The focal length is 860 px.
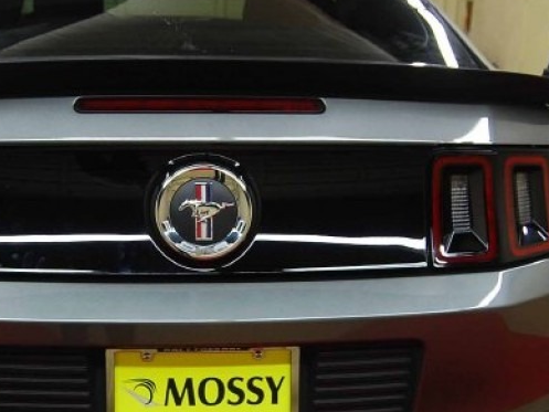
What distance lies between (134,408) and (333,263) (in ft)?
1.14

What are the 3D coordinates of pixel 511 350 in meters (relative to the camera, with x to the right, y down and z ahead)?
(0.34, 0.21, 1.28)

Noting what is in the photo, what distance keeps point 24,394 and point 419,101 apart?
2.32 feet

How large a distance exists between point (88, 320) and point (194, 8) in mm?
1028

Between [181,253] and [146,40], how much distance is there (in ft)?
2.45

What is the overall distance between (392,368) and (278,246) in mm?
236

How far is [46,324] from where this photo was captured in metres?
1.12

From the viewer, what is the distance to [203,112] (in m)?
1.22

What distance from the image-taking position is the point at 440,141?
1276 mm

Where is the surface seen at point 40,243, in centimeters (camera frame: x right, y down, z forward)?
(-33, 5, 118)

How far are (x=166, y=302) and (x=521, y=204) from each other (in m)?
0.57

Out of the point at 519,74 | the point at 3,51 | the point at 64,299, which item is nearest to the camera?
the point at 64,299

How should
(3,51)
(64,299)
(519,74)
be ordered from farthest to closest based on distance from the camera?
(3,51)
(519,74)
(64,299)

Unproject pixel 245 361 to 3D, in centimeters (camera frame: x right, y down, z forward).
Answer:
(-4, 21, 119)

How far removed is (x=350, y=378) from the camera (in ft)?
4.02

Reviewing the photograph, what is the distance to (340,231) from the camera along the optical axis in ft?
4.10

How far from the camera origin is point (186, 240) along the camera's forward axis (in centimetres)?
119

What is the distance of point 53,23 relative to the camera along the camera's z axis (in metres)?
1.91

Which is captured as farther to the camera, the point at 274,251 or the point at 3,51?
the point at 3,51

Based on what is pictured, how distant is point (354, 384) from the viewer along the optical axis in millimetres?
1230

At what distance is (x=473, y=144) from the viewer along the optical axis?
1.30 m

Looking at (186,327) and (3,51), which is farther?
(3,51)
